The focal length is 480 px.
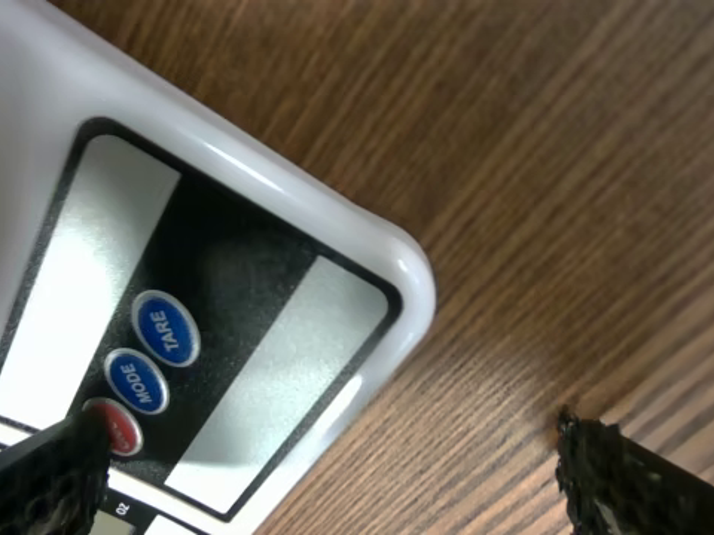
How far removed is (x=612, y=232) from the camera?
85mm

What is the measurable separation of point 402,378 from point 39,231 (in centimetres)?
7.2

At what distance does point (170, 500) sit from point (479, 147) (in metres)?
0.094

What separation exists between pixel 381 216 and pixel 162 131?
40 millimetres

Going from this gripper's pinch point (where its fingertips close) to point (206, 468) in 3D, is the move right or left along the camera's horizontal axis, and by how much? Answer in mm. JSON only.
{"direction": "left", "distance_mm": 27}

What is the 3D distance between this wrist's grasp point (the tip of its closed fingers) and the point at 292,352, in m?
0.024

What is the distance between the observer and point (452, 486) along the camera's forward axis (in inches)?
4.36

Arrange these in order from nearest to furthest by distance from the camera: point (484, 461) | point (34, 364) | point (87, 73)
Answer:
point (87, 73), point (34, 364), point (484, 461)

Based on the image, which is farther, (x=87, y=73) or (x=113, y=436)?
(x=113, y=436)

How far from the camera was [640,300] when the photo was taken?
3.51 inches

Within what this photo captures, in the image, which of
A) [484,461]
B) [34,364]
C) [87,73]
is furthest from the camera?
[484,461]

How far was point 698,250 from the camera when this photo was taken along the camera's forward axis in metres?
0.085

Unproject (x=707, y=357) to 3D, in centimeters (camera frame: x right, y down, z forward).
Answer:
(6.6, 1.7, 9.2)

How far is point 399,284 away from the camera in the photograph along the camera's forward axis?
0.253 feet

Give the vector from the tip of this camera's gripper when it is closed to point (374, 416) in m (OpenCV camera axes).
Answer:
(0.007, -0.001, 0.011)

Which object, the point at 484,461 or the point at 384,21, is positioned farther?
the point at 484,461

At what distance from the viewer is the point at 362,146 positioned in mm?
86

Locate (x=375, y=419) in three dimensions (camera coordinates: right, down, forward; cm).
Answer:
(0.4, 3.4, 10.6)

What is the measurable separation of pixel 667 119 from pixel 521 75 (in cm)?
2.4

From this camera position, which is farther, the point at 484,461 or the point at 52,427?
the point at 484,461

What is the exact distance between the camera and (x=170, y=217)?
7.4 cm

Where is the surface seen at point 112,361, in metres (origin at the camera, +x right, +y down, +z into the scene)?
(-0.044, 0.017, 0.086)

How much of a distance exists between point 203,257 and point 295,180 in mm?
19

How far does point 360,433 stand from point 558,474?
0.043 m

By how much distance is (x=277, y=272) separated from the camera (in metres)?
0.077

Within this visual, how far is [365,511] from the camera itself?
0.117 metres
